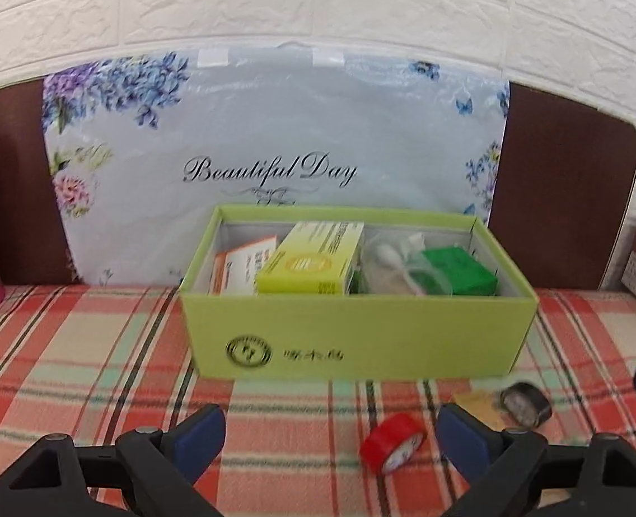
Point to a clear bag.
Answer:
(395, 271)

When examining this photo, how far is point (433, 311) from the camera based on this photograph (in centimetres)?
29.8

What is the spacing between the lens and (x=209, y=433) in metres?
0.117

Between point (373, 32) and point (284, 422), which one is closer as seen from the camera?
point (284, 422)

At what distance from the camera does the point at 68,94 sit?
354 millimetres

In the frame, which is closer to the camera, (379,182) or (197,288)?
(197,288)

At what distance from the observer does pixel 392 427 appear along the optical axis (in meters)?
0.248

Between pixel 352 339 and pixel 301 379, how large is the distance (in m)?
0.060

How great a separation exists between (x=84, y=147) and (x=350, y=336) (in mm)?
331

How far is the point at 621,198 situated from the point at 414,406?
39.4cm

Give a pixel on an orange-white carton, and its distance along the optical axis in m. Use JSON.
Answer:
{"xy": [241, 271], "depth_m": 0.370}

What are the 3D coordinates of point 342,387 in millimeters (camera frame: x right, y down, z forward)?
(20, 106, 331)

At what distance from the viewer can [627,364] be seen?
35.4cm

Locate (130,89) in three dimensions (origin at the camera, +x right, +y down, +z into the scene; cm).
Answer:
(-18.4, -17.1, 35.8)

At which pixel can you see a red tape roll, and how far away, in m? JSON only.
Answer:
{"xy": [392, 445], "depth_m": 0.239}

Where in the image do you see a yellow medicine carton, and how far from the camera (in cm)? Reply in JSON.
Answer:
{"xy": [311, 268], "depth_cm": 31.4}

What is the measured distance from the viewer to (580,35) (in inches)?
14.13

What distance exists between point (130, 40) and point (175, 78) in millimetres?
77

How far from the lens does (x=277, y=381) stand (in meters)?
0.333

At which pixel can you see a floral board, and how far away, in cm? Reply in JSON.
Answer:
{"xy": [275, 164], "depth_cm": 40.7}

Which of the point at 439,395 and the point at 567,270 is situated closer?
the point at 439,395

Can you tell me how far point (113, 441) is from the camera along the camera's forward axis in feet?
0.883

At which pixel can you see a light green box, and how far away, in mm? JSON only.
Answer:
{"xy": [359, 341], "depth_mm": 312}
